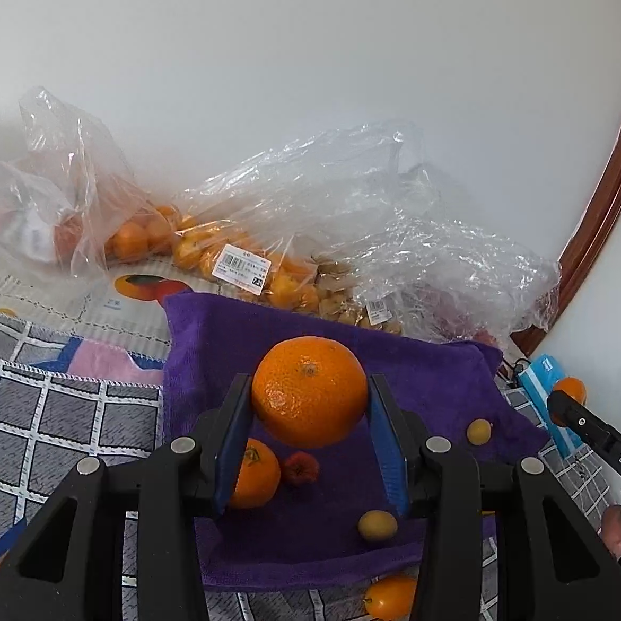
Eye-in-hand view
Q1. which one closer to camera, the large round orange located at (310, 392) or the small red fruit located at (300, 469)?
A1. large round orange

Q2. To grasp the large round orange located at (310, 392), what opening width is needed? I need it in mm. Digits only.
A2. 40

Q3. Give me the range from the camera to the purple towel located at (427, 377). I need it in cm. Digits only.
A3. 33.9

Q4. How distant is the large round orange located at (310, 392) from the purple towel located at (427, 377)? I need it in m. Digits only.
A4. 0.276

